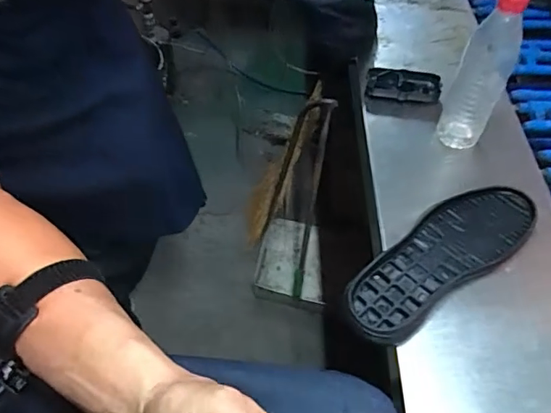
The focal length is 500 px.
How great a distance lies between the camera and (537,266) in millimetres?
599

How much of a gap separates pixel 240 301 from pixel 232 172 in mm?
502

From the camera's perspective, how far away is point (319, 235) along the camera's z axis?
1.48 metres

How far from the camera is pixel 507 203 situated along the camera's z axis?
24.94 inches

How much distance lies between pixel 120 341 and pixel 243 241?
1.17 m

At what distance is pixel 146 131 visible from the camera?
0.88 m

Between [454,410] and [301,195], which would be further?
[301,195]

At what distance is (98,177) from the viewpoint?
0.87 m

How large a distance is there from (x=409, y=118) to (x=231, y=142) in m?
1.09

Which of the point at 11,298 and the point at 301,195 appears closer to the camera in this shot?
the point at 11,298

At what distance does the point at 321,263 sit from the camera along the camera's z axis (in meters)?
1.44

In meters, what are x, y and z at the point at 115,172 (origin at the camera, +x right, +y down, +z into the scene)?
(-0.282, -0.061, 0.876)

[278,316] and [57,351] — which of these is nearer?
[57,351]

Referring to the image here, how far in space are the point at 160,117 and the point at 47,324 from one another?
61.8 centimetres

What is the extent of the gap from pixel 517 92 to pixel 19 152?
82.0 cm

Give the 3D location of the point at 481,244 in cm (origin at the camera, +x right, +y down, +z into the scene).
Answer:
(25.0, 4.6, 61.5)

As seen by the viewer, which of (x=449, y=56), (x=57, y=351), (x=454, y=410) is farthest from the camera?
(x=449, y=56)

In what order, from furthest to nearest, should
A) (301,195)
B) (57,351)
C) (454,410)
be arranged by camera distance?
(301,195), (454,410), (57,351)

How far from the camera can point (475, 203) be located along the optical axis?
638 mm

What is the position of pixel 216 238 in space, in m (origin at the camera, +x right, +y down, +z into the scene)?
(-0.178, 0.097, 1.506)

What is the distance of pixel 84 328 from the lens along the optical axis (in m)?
0.32

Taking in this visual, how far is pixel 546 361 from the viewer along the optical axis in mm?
537

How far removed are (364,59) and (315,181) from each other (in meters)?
0.36
